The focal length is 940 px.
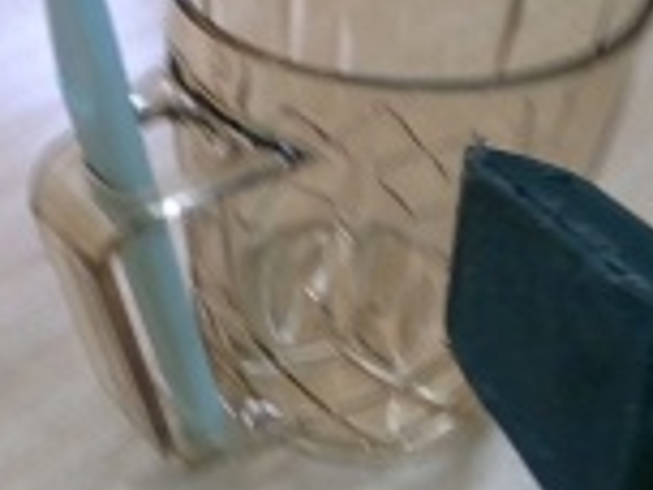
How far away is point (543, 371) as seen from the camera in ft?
0.30

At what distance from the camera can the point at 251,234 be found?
156 mm

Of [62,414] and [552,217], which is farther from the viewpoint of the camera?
[62,414]

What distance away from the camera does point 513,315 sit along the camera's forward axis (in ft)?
0.31

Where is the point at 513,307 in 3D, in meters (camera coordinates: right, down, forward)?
(0.017, 0.006, 0.095)

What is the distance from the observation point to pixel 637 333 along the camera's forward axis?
7.9 cm

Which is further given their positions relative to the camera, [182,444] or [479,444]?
[479,444]

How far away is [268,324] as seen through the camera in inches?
6.89

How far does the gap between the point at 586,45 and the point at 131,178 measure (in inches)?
3.40

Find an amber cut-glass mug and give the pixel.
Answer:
(414, 36)

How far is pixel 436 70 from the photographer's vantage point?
0.21m

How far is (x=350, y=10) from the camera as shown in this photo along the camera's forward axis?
0.20 m

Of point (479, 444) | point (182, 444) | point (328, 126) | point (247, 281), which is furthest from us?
point (479, 444)

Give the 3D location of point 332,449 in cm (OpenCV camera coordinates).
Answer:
(0.0, 4.2, 20.5)

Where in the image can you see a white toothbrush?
(83,36)

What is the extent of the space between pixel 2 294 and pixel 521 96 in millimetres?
145

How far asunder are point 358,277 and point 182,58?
47 millimetres

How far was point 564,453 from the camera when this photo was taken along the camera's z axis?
0.09 meters

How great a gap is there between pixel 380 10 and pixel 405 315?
0.230 ft
